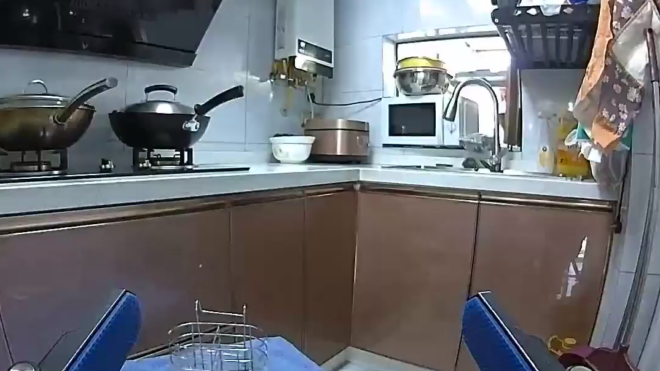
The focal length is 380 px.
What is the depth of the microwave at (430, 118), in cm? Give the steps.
True size ≈ 25.0 cm
Opposite edges: (430, 94), (430, 147)
Apparent size = 147 - 94 = 53 px
Depth = focal length * true size / apparent size = 380 * 25.0 / 53 = 179.2 cm
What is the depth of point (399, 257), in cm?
128.3
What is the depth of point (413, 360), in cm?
125.5
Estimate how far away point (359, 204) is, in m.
1.377
